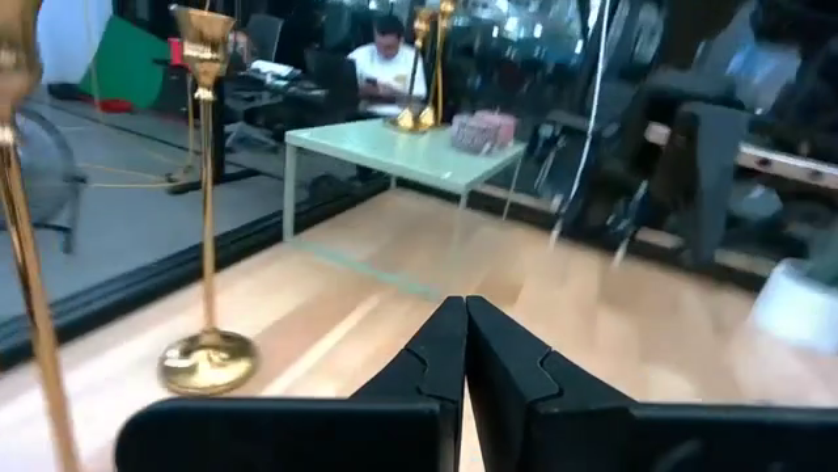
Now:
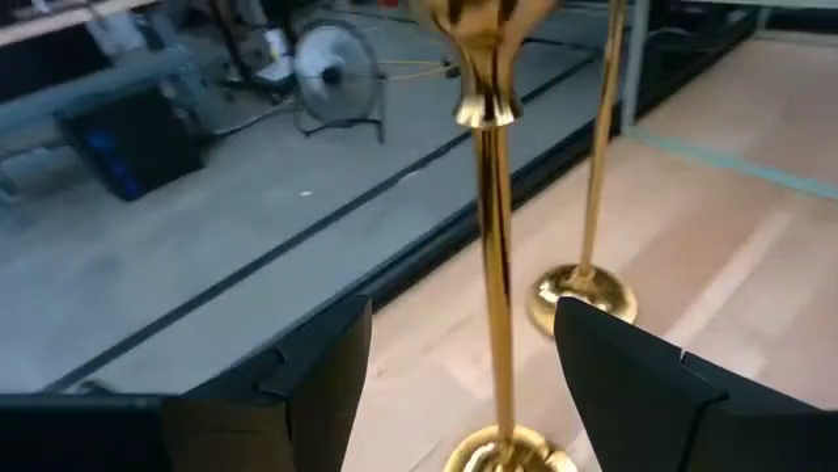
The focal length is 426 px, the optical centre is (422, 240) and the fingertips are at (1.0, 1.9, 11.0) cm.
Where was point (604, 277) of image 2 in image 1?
[237, 337]
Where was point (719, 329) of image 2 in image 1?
[316, 370]
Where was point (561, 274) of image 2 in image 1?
[199, 337]
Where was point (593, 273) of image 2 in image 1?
[220, 332]
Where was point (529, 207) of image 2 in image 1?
[191, 289]
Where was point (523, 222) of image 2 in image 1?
[181, 300]
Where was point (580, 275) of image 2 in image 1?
[206, 334]
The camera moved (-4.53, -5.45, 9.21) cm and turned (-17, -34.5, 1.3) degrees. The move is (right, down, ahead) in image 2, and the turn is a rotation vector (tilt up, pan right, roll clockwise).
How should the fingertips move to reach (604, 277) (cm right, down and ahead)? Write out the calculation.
Same point in image 1: (237, 337)
Lens distortion: small
Corrected for the turn = (237, 337) rotated by (17, 34.5, -1.3) degrees = (508, 204)
Shift in x = 508 - 604 = -96 px
Pixels from centre = 508 - 422 = 86 px
Depth = (focal length * move right - pixels from centre * move ahead) / shift = (426 * (-4.53) - 86 * 9.21) / (-96) = (-1929.78 - 792.06) / (-96) = -2721.84 / (-96) = 28.4 cm
Right of the camera = (x - centre x) * depth / focal length = (604 - 422) * 28.4 / 426 = 12.1 cm
Down from the camera = (y - centre y) * depth / focal length = (277 - 240) * 28.4 / 426 = 2.5 cm
Offset = (right, down, depth) - fingertips = (12.1, 2.5, 28.4) - (1.0, 1.9, 11.0) = (11.1, 0.6, 17.4) cm
Would closing now pinch that exact spot? no
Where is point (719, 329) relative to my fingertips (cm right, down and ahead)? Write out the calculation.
Same point in image 1: (316, 370)
Lens distortion: small
Corrected for the turn = (316, 370) rotated by (17, 34.5, -1.3) degrees = (584, 238)
Shift in x = 584 - 719 = -135 px
Pixels from centre = 584 - 422 = 162 px
Depth = (focal length * move right - pixels from centre * move ahead) / shift = (426 * (-4.53) - 162 * 9.21) / (-135) = (-1929.78 - 1492.02) / (-135) = -3421.8 / (-135) = 25.3 cm
Right of the camera ~ 17.9 cm
Down from the camera ~ 5.4 cm
Offset = (right, down, depth) - fingertips = (17.9, 5.4, 25.3) - (1.0, 1.9, 11.0) = (16.9, 3.5, 14.3) cm
Would closing now pinch that exact spot? no
